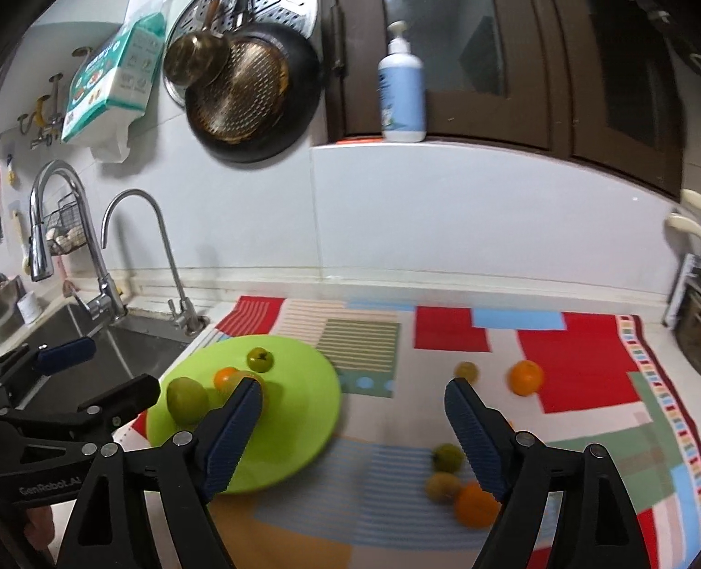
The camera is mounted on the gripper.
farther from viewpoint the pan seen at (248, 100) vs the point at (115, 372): The point at (115, 372).
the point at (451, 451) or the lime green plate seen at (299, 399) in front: The point at (451, 451).
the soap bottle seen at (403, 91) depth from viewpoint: 12.2 inches.
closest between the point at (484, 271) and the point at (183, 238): The point at (484, 271).
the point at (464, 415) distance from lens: 3.5 inches.
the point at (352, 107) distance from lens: 15.3 inches.
